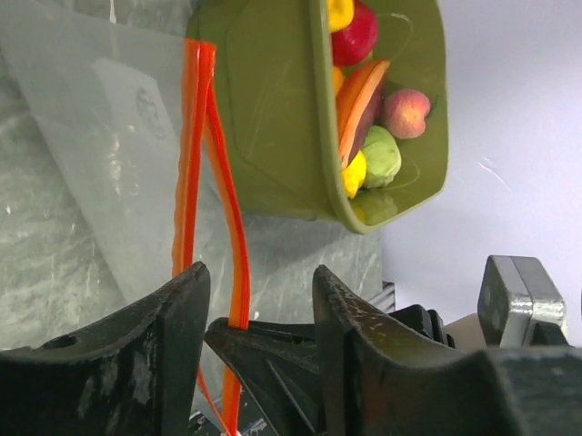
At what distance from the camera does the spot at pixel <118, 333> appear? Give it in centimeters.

Depth: 7.8 centimeters.

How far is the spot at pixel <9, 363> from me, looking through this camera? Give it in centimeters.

Depth: 4.1 centimeters.

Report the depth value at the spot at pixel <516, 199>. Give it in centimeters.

It's about 74.3 centimeters away.

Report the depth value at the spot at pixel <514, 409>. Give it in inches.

1.2 inches from the camera.

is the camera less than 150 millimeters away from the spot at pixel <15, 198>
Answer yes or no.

no

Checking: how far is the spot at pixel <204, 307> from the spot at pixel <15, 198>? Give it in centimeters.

Roughly 21.5 centimeters in a straight line.

